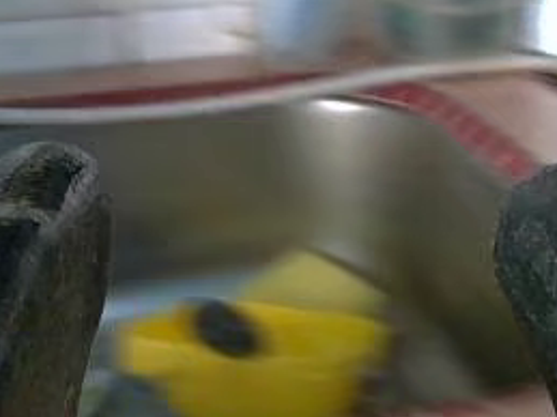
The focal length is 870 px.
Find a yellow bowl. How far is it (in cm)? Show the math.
Pixel: (291, 387)
Endpoints: (119, 356), (358, 382)
Size in the image = √((358 − 119)² + (382 − 356)²) = 240 px
Real size ≈ 12.3 cm
Depth = focal length × real size / size in the image = 870 × 12.3 / 240 = 44.6 cm
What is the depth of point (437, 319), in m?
0.516
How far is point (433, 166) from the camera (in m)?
0.510
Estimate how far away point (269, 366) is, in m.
0.418
